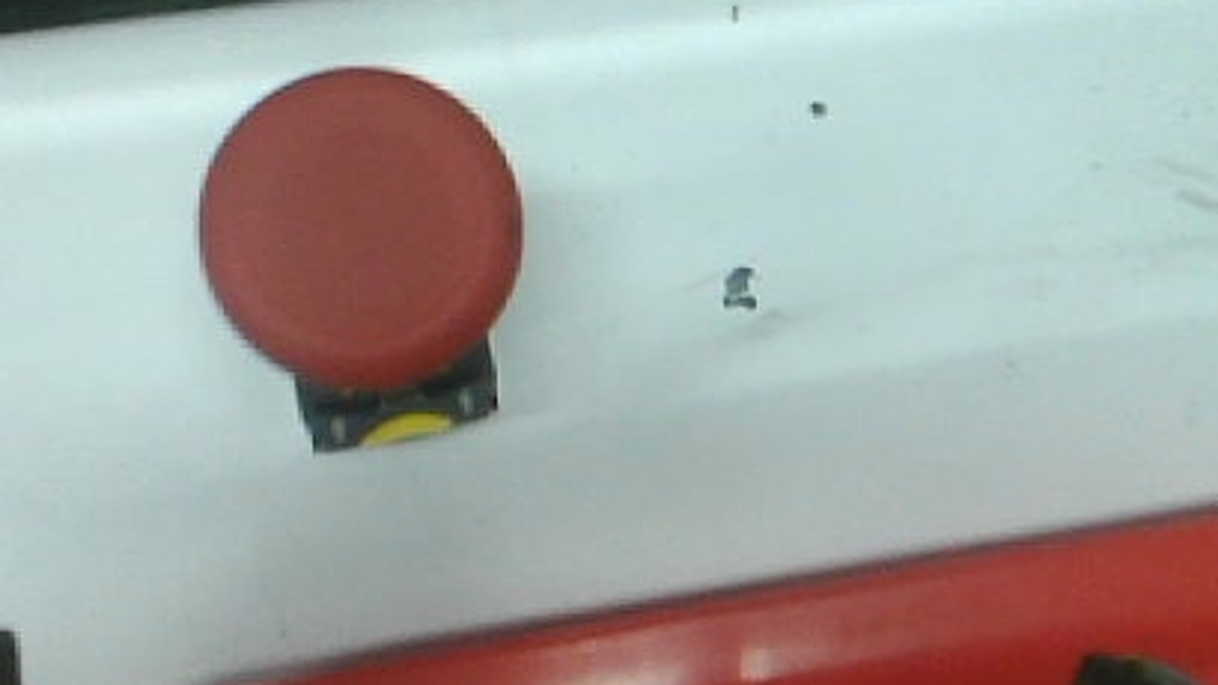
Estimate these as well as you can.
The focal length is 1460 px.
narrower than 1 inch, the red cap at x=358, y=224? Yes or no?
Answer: No
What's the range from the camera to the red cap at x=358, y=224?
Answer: 180 millimeters
